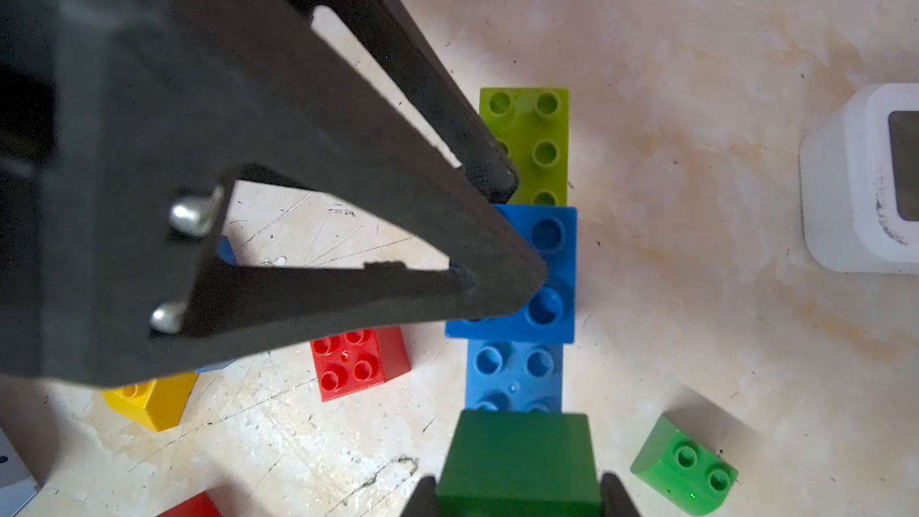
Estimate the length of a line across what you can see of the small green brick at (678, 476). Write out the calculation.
Real size ≈ 2.9 cm
Edges: (664, 496), (702, 445)
Size in pixels = sqrt((702 - 664)^2 + (496 - 445)^2) = 64 px
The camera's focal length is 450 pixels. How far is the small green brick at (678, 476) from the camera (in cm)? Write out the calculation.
Distance from the camera = focal length * real size / size in pixels = 450 * 2.9 / 64 = 20.4 cm
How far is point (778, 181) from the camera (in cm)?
23.8
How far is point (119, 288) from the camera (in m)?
0.061
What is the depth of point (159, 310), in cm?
6.9
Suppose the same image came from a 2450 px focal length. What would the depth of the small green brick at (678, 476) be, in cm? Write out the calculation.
Distance from the camera = focal length * real size / size in pixels = 2450 * 2.9 / 64 = 111.0 cm
